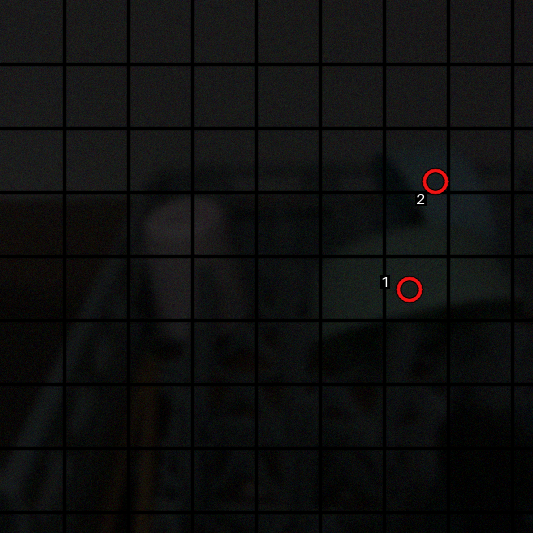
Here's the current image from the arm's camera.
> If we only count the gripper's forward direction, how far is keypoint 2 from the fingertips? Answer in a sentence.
Only counting the approach direction, keypoint 2 is forward of the fingertip plane by 24.5 cm.
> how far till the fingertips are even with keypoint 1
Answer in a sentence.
The axial distance from the jaws to keypoint 1 is 13.7 cm.
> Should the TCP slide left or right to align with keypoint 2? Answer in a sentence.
The side of the gripper that keypoint 2 is on is the right.
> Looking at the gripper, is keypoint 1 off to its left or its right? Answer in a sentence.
With the gripper as reference, keypoint 1 sits to the right.
